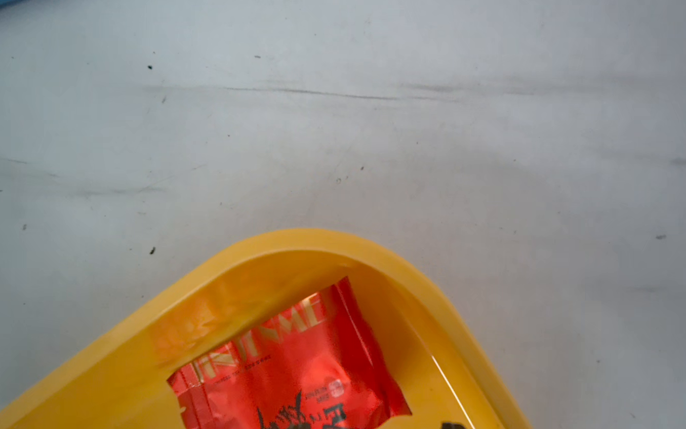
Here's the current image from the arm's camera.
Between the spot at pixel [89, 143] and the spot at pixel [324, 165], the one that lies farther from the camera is the spot at pixel [89, 143].
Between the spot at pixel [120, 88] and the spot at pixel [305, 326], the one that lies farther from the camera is the spot at pixel [120, 88].
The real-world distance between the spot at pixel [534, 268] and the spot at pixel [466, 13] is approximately 4 in.
